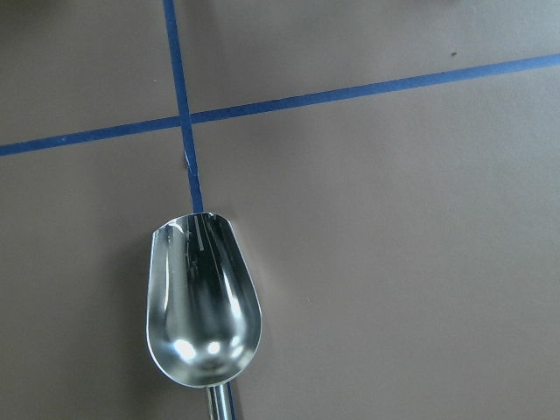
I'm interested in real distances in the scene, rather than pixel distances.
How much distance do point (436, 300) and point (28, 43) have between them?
458mm

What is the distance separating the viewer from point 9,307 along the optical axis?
38.5 centimetres

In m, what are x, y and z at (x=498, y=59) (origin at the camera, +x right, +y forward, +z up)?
(0.202, 0.375, 0.139)

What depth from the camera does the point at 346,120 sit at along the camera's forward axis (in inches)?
14.89

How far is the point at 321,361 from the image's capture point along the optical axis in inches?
14.74

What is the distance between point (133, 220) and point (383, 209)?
23.5cm

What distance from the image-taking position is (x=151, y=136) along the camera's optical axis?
1.258 feet

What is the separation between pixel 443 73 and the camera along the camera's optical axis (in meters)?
0.376

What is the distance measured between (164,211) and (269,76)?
0.530 feet

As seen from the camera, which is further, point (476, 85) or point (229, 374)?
point (476, 85)

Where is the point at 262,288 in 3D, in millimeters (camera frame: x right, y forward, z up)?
(-17, 378, -74)

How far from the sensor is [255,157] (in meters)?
0.380

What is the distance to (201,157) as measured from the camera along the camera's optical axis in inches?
15.03

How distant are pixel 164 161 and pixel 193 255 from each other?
0.312 ft

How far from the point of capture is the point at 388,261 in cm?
37.5

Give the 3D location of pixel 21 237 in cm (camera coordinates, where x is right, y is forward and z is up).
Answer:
(-24.8, 38.5, -2.8)

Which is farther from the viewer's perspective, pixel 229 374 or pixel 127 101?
pixel 127 101

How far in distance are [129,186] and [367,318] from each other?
0.836 feet

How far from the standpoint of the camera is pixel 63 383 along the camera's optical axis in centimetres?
38.2

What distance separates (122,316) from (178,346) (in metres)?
0.074

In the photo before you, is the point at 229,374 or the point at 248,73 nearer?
the point at 229,374
